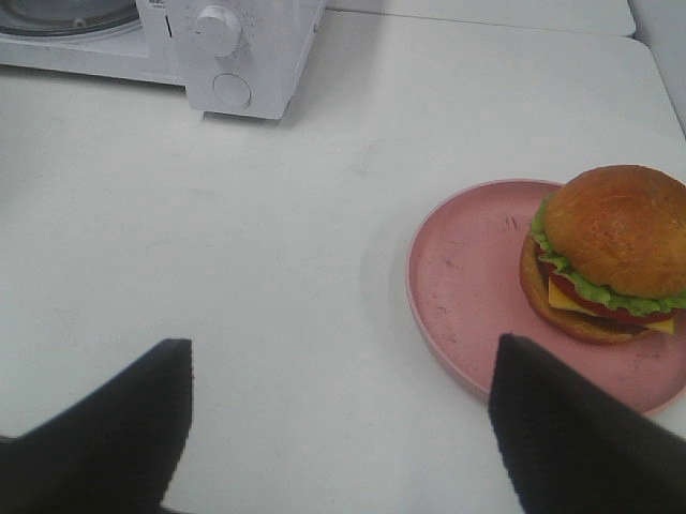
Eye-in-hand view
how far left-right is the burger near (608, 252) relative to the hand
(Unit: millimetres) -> Best guess: 167 millimetres to the right.
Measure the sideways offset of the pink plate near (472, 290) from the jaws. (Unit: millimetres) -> Best guess: 104 millimetres to the right.
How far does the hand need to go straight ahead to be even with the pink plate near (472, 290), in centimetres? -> Estimated 26.4 centimetres.
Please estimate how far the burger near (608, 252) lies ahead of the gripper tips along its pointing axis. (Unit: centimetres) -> The burger near (608, 252): 20.3 centimetres.
